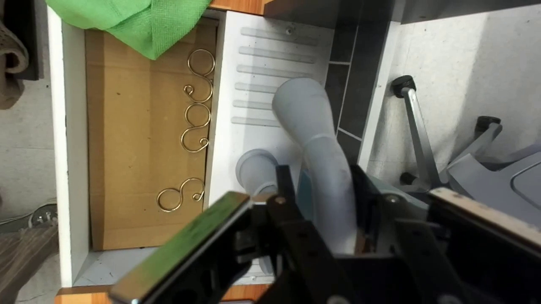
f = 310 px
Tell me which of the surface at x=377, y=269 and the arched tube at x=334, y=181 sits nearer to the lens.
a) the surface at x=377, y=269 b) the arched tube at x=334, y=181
a
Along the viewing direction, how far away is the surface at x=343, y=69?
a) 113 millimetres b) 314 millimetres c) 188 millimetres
b
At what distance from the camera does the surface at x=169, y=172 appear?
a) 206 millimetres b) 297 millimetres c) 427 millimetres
c
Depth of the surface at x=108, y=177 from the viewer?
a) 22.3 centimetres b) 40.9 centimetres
b
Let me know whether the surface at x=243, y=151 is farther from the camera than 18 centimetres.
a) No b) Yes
b
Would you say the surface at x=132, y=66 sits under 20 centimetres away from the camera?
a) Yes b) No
b
